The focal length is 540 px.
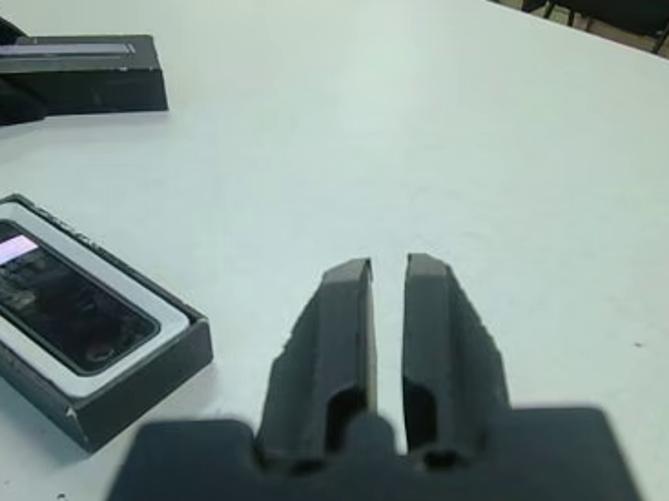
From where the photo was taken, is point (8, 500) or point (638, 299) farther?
point (638, 299)

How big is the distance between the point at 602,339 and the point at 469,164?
0.484 feet

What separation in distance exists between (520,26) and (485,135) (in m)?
0.29

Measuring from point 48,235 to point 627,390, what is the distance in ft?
0.75

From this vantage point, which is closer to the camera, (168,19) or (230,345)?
(230,345)

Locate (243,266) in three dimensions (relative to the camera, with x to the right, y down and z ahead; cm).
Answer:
(-3.9, 0.7, 23.7)

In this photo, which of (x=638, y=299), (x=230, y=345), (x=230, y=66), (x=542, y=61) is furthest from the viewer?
(x=542, y=61)

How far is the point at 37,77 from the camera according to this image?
0.31 metres

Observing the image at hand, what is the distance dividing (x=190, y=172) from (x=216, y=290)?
0.09 m

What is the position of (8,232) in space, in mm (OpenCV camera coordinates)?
(-119, -6, 211)

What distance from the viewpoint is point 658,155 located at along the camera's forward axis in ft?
1.22

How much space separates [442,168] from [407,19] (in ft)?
0.97

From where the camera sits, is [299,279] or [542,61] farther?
[542,61]

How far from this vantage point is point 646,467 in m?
0.17

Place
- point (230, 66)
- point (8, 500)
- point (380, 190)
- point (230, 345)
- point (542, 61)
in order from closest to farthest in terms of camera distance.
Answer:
point (8, 500)
point (230, 345)
point (380, 190)
point (230, 66)
point (542, 61)

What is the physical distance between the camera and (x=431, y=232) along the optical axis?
0.889 ft

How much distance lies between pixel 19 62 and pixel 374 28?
0.31 metres

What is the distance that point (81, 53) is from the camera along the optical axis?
32.8cm

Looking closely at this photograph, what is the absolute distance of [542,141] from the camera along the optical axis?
0.37 m

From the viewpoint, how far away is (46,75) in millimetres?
311

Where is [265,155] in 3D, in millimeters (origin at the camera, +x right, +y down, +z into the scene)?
(-38, -53, 315)

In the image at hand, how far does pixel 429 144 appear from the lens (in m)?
0.35

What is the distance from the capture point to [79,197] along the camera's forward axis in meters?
0.27
